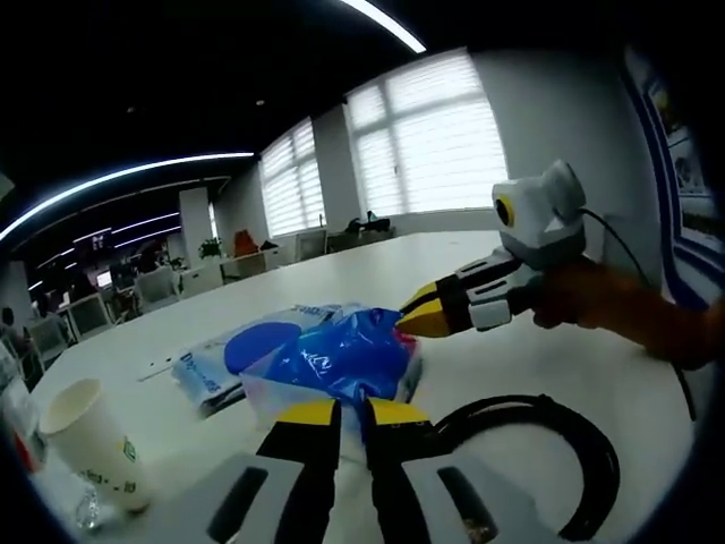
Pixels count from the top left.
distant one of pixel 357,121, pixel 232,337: pixel 357,121
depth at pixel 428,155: 7.2 feet
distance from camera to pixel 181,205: 12.7 feet
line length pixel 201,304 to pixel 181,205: 16.2 feet
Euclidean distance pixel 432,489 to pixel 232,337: 1.0 feet
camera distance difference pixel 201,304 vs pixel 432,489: 1.9 feet
